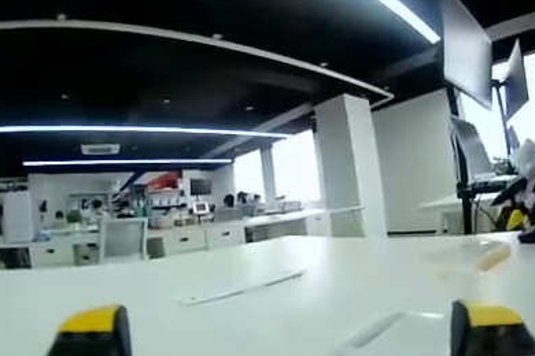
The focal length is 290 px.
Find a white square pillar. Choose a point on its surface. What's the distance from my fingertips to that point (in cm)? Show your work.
Where the fingertips would meet: pixel (280, 286), depth ≈ 12.4 cm
White square pillar: pixel (345, 125), depth ≈ 479.6 cm
Ahead = object depth − fingertip depth = 479.6 − 12.4 = 467.2 cm
Right of the fingertips ≈ 99.7 cm
Down from the fingertips ≈ -89.5 cm
Straight-line distance = √(ahead² + right² + down²) = √(467.2² + 99.7² + (-89.5)²) = 486.0 cm
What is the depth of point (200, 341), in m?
0.330
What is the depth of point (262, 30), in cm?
312.4
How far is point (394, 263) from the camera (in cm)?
62.0
